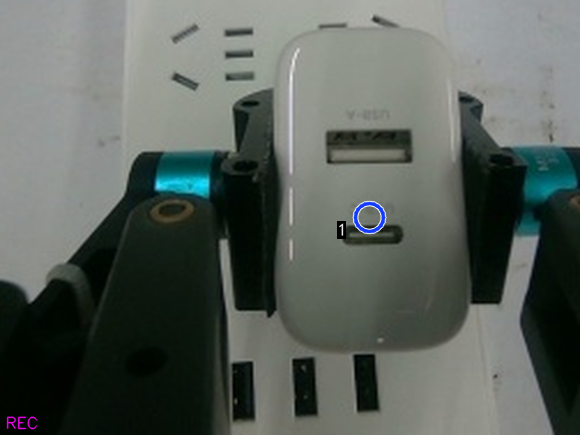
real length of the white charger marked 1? Maybe 62 mm.
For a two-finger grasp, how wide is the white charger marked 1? Looks like 34 mm.
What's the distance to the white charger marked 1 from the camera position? 92 mm.
